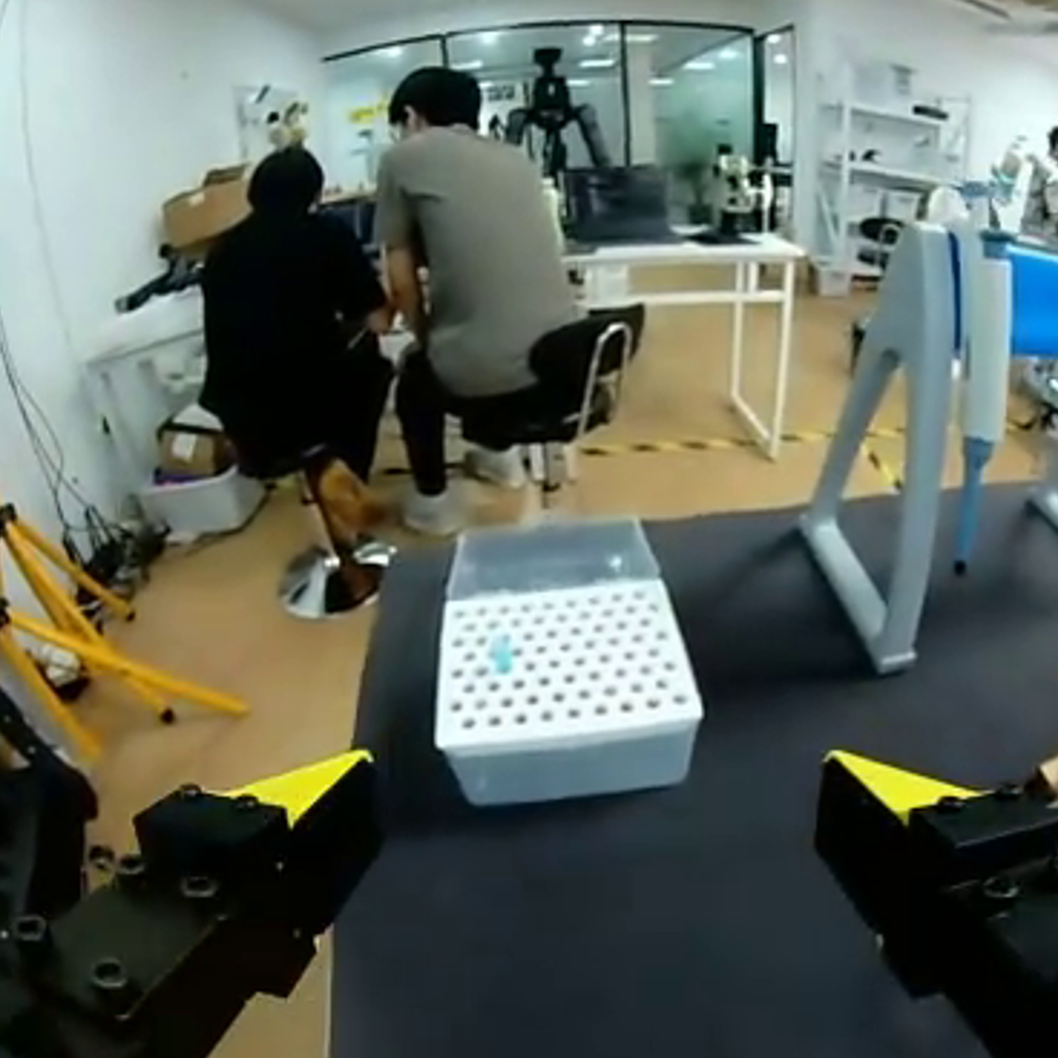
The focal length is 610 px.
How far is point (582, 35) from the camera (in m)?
4.003
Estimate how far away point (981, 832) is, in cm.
6.3
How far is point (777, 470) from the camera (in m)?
2.012
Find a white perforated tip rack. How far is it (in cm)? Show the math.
Pixel: (567, 694)
Edges: (437, 706), (694, 679)
Apparent size = √((694 - 437)² + (706 - 679)²) = 258 px
Actual size ≈ 13.1 cm
Depth = focal length · actual size / apparent size = 610 · 13.1 / 258 = 31.0 cm
